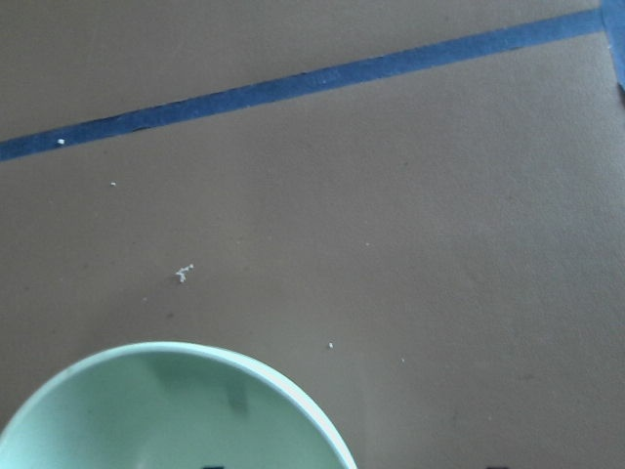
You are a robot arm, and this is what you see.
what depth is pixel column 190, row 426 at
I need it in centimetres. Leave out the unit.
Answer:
18.7
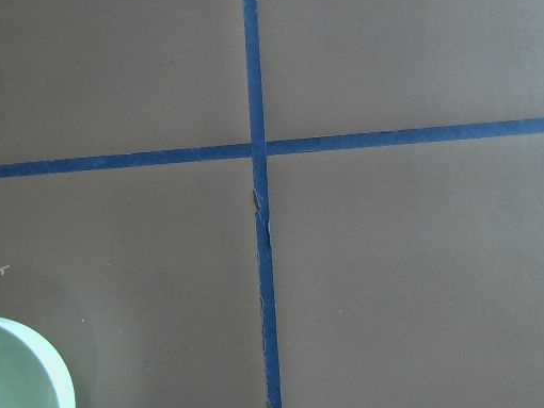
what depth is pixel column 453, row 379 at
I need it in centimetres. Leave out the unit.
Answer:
33.8
